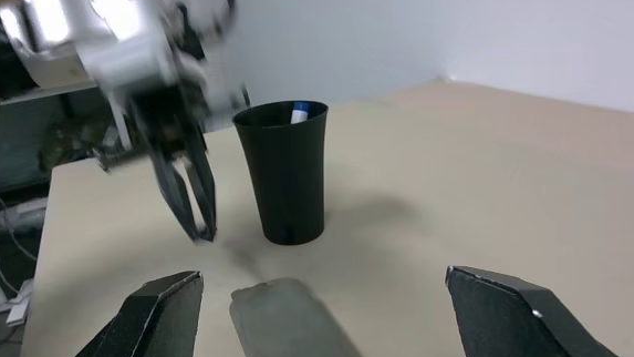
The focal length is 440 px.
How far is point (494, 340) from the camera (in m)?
0.081
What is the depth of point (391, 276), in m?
0.339
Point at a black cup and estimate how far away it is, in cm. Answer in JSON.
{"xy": [295, 157], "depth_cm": 35.7}
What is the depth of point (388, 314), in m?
0.304
